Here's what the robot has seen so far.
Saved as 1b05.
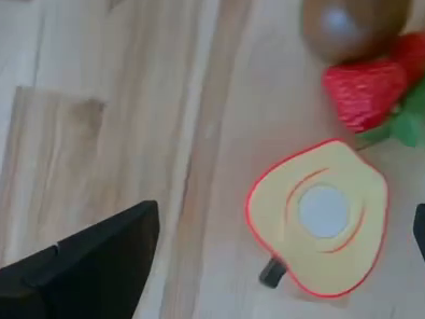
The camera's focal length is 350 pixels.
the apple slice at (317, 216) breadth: 5.6cm.
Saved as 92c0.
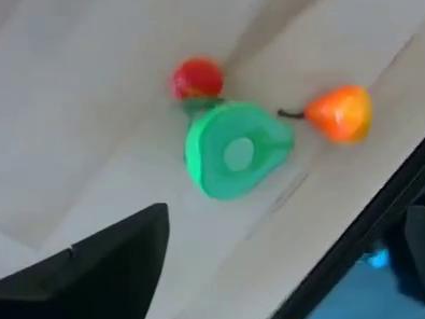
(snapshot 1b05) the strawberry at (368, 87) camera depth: 13.8cm.
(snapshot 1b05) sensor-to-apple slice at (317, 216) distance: 13.8cm.
